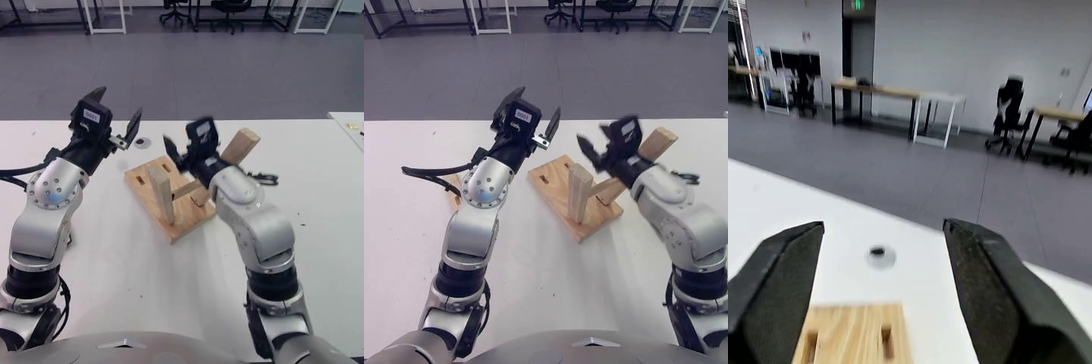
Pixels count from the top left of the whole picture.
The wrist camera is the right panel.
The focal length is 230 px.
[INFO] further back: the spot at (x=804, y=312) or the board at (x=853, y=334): the board at (x=853, y=334)
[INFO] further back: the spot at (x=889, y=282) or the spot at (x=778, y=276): the spot at (x=889, y=282)
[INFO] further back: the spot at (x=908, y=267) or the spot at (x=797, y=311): the spot at (x=908, y=267)
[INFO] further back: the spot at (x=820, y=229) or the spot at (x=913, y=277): the spot at (x=913, y=277)
